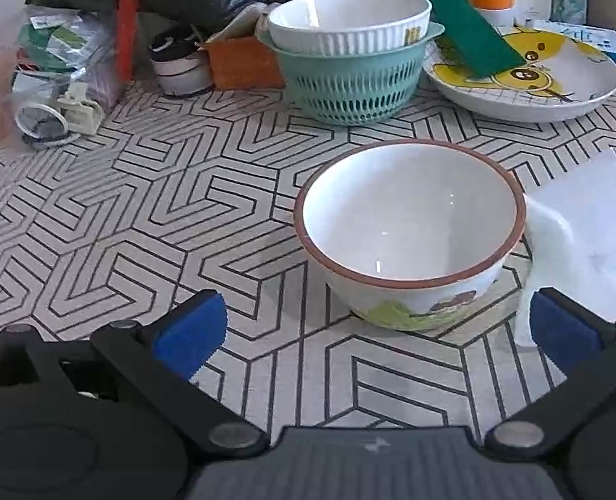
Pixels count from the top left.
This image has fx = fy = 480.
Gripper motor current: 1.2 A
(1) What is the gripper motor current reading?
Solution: 1.2 A
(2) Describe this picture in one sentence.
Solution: A robot gripper with blue pads faces a white bowl with a brown rim on a patterned surface, with a teal basket, a yellow-patterned plate and other items behind it.
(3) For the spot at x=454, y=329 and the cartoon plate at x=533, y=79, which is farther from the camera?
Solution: cartoon plate at x=533, y=79
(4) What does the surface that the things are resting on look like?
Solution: It is a light surface covered in a dark geometric line pattern.
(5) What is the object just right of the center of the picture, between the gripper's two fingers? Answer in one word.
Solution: Bowl
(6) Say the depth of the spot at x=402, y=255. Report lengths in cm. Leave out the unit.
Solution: 27.6
